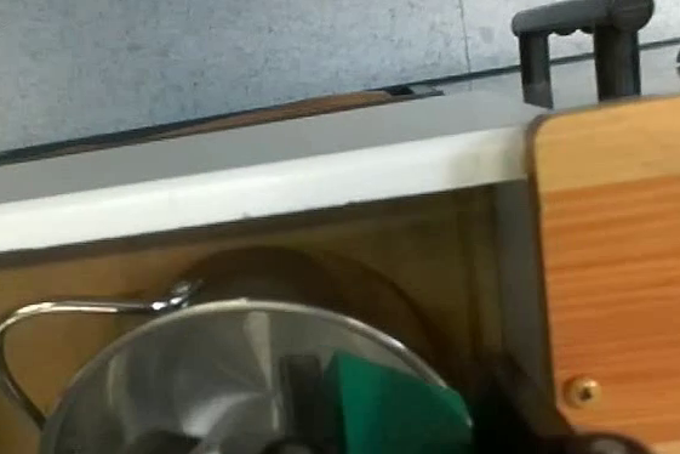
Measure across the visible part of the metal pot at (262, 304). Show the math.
Physical size ≈ 14.1 cm
Edge pixels: (25, 412), (413, 307)
Size in pixels = √((413 - 25)² + (412 - 307)²) = 402 px
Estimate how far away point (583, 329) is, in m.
0.197
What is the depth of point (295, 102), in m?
0.756
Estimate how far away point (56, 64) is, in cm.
77.2
